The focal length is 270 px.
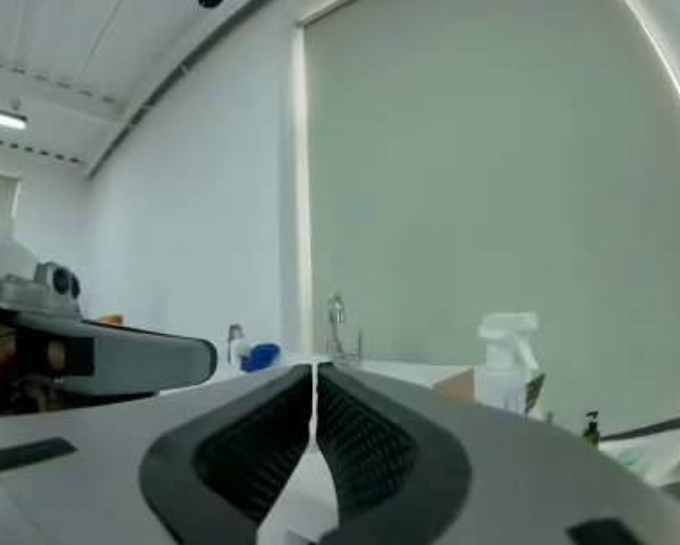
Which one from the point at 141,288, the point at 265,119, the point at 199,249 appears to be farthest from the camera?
the point at 141,288

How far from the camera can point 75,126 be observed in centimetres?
191.4

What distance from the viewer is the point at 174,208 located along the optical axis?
139.2 cm

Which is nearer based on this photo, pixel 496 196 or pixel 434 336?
pixel 496 196

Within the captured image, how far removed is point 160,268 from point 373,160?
1.408 meters

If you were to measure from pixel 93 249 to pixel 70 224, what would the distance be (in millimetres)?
904

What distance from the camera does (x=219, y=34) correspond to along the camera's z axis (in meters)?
1.270

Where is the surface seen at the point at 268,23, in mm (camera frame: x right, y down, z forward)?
(-375, -1371, 1060)

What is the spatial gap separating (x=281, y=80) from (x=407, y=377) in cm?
128.0

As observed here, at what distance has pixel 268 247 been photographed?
3.329 feet

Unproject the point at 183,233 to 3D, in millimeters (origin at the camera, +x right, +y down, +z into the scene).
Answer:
(-871, -200, 1327)

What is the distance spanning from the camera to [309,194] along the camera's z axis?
44.23 inches

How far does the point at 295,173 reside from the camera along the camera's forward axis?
3.535 feet

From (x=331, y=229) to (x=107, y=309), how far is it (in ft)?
7.881

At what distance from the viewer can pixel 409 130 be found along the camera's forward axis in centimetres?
91.2

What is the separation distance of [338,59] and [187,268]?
1340 millimetres

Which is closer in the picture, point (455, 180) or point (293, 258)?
point (455, 180)

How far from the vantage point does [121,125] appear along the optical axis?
191.0 centimetres

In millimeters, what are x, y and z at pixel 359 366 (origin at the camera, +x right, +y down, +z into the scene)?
(58, 273, 768)

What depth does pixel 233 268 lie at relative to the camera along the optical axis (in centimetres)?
111.3

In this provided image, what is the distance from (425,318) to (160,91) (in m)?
2.608

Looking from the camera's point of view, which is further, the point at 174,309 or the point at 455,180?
the point at 174,309

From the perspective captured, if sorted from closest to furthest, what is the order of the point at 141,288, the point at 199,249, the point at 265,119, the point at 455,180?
the point at 455,180
the point at 265,119
the point at 199,249
the point at 141,288
